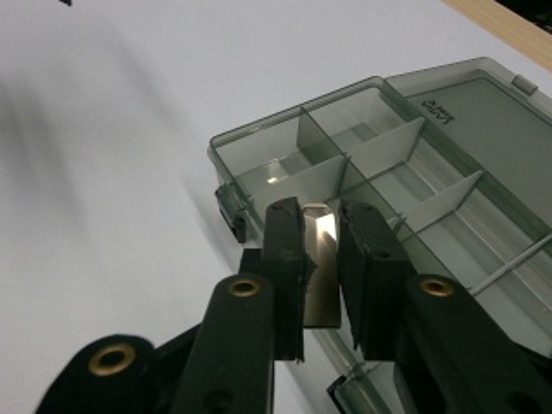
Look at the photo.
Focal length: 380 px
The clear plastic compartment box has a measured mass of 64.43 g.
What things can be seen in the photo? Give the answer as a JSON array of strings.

["black gripper", "small shiny metallic object", "clear plastic compartment box", "white surface"]

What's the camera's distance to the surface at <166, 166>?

approx. 26.1cm

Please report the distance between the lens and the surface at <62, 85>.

approx. 30.4cm

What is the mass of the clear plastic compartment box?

64.43 g

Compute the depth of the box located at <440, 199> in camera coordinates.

approx. 20.5cm

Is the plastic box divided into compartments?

Yes, it is.

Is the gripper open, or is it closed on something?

The gripper is closed on a small shiny metallic object.

